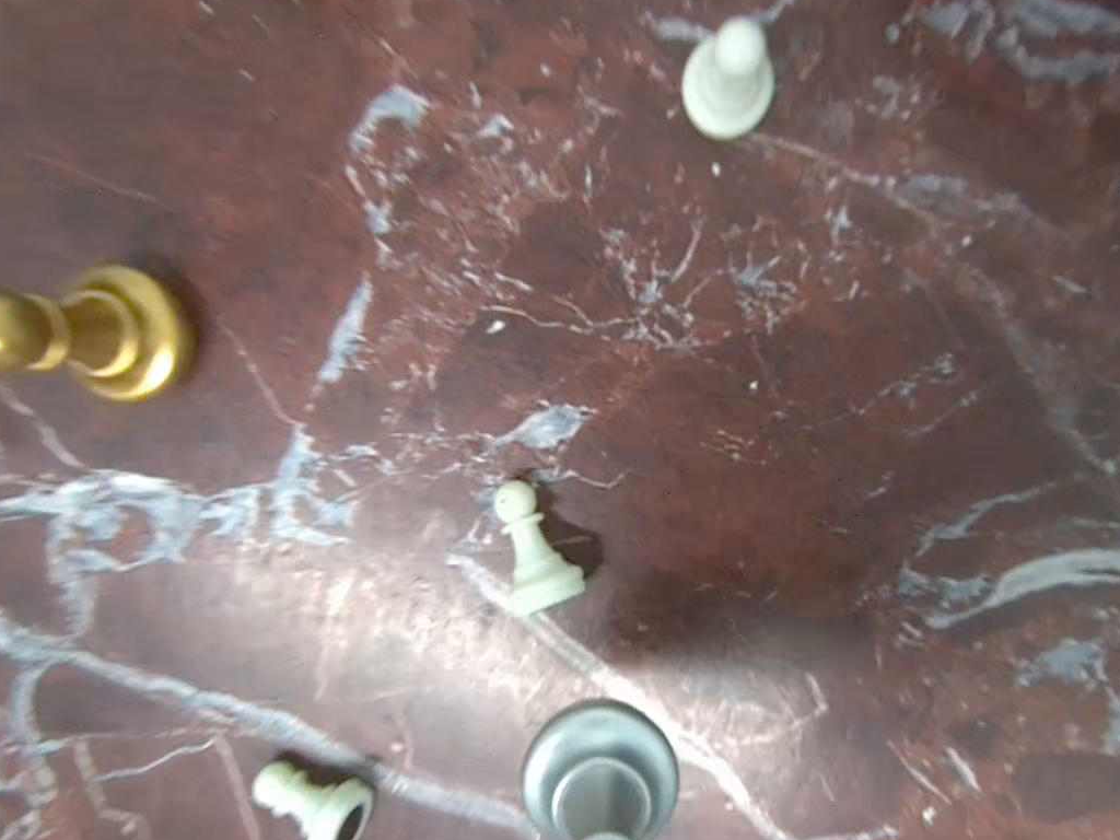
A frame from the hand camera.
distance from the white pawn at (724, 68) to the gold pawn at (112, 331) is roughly 0.120 metres
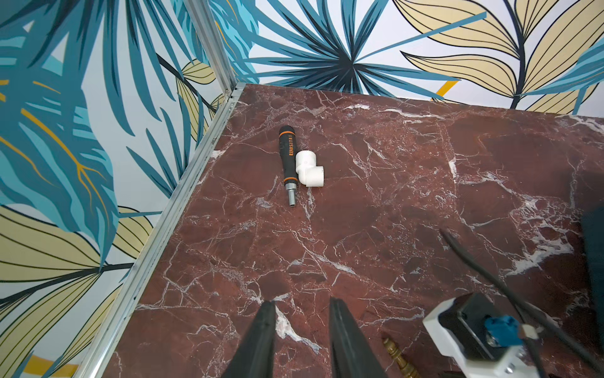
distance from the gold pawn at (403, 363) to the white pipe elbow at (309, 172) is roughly 0.271 metres
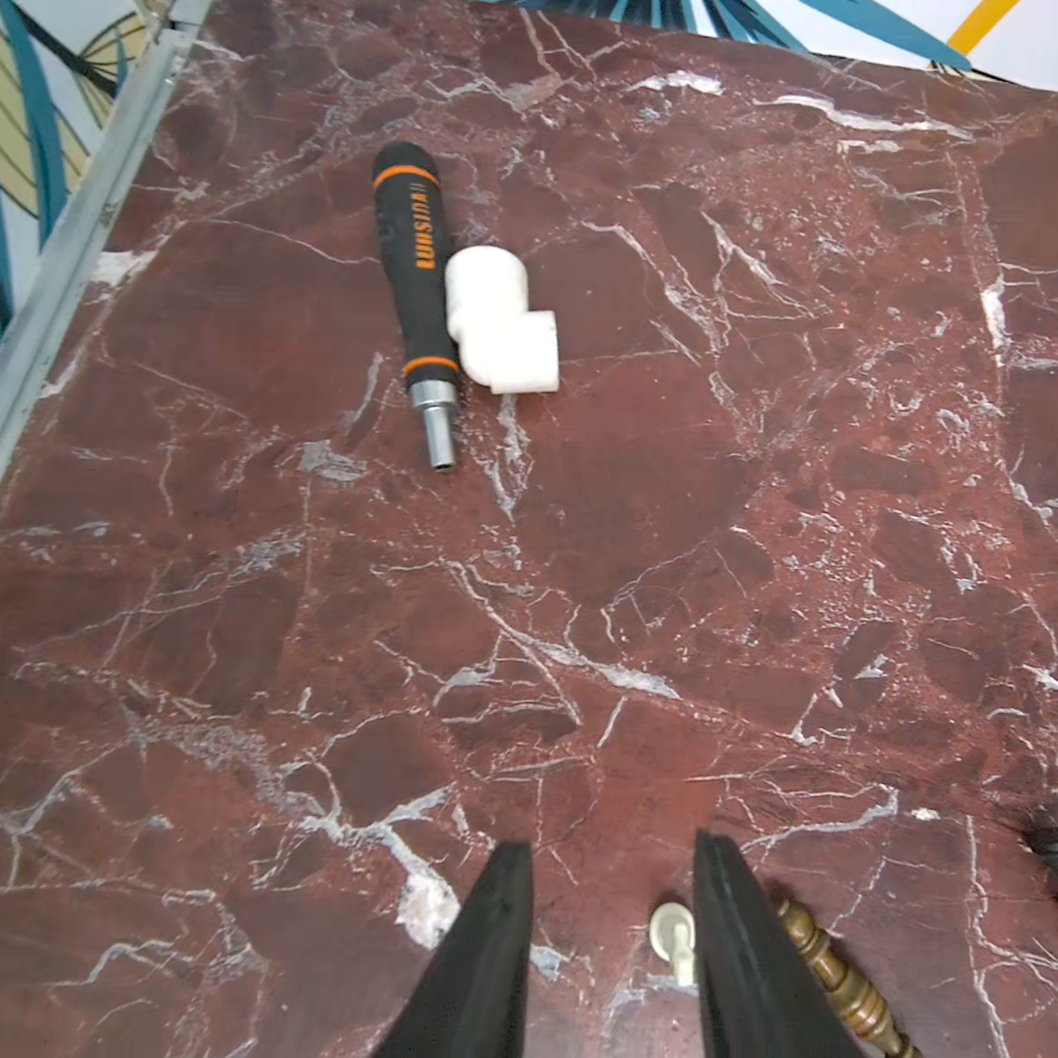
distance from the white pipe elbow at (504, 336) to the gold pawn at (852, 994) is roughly 0.277 metres
